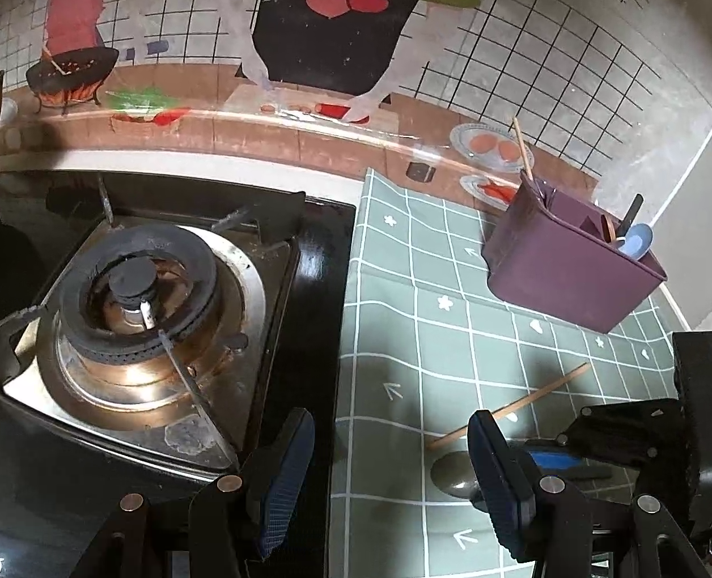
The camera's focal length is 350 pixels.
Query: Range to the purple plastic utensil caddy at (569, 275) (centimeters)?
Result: 27.9 cm
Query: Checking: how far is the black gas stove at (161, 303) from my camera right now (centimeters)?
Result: 20.2 cm
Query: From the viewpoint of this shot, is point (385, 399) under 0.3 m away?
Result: Yep
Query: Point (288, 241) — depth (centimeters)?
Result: 28.2 cm
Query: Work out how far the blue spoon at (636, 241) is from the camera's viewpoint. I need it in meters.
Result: 0.300 m
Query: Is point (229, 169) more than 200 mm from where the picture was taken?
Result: Yep
